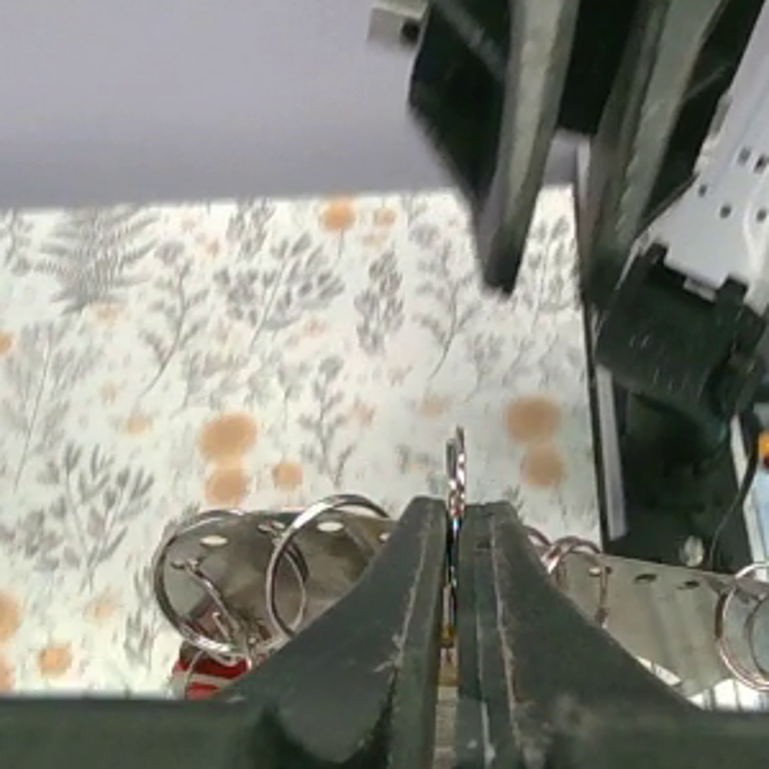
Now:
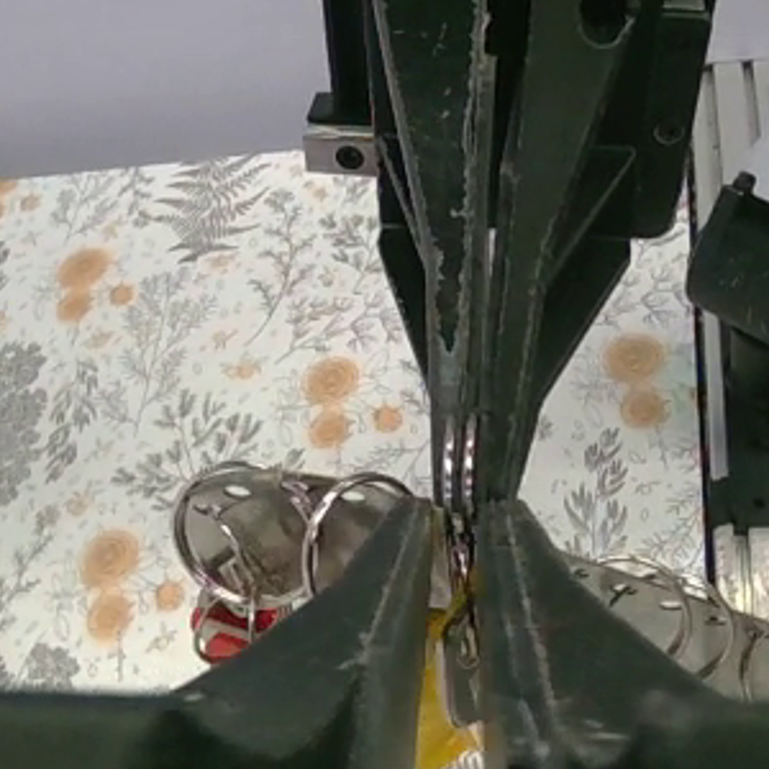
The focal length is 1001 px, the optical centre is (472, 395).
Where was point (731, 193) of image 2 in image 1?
[645, 260]
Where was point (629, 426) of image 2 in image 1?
[529, 485]
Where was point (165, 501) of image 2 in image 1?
[48, 561]
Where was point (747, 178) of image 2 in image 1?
[659, 248]
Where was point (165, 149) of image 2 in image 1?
[46, 196]
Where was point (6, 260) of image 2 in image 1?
out of view
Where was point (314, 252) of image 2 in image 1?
[207, 307]
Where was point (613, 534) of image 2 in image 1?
hidden
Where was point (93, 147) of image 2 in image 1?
out of view
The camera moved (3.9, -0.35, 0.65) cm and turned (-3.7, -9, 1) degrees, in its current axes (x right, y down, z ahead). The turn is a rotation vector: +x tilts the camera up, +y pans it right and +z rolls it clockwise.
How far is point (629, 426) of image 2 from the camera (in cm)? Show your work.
In image 1: (529, 485)
Lens distortion: small
Corrected for the turn = (529, 485) rotated by (3.7, 9, -1) degrees = (690, 419)
Shift in x = 690 - 629 = 61 px
Pixels from centre = 690 - 472 = 218 px
Depth = (focal length * move right - pixels from centre * move ahead) / shift = (1001 * 3.9 - 218 * 0.65) / 61 = (3903.9 - 141.7) / 61 = 3762.2 / 61 = 61.7 cm
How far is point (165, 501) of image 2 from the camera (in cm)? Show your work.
In image 1: (48, 561)
Lens distortion: small
Corrected for the turn = (48, 561) rotated by (3.7, 9, -1) degrees = (228, 494)
Shift in x = 228 - 165 = 63 px
Pixels from centre = 228 - 472 = -244 px
Depth = (focal length * move right - pixels from centre * move ahead) / shift = (1001 * 3.9 - (-244) * 0.65) / 63 = (3903.9 - (-158.6)) / 63 = 4062.5 / 63 = 64.5 cm
